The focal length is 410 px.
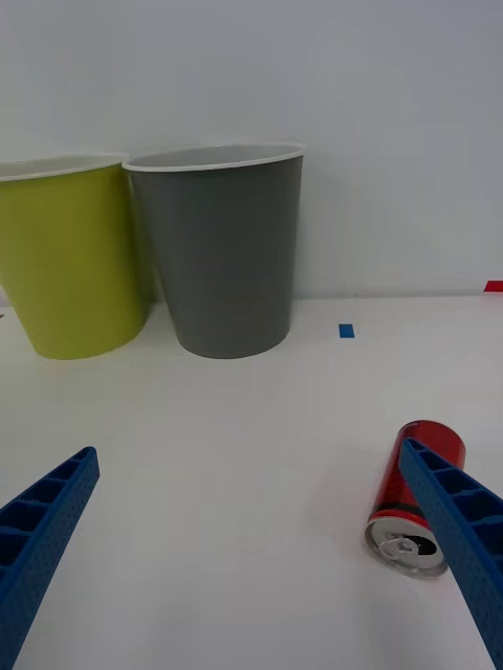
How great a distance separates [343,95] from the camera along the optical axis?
0.506 meters

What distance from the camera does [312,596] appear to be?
263mm

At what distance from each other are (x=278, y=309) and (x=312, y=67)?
0.971 ft

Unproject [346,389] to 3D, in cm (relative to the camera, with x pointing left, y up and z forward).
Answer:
(-10.7, -5.6, 44.6)

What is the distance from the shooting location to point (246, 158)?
544mm

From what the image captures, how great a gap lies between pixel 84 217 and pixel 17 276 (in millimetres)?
107

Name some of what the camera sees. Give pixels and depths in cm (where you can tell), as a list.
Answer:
- gray bin (221, 251): 43.0 cm
- small red can (416, 498)
- light green bin (66, 257): 46.2 cm

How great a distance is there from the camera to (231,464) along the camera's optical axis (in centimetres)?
36.5

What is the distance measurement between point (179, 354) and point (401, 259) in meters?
0.355

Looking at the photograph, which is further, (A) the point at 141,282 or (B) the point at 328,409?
(A) the point at 141,282

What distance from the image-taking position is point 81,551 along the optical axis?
0.300 m

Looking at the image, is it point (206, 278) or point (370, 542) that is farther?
point (206, 278)

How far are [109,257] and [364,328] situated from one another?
1.122ft

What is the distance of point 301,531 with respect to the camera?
0.304 m

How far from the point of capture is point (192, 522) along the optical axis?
31.6 cm

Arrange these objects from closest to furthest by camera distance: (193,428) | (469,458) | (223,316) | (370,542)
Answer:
1. (370,542)
2. (469,458)
3. (193,428)
4. (223,316)

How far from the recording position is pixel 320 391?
0.447m

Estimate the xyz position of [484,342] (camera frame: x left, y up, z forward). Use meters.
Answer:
(-0.296, -0.006, 0.510)
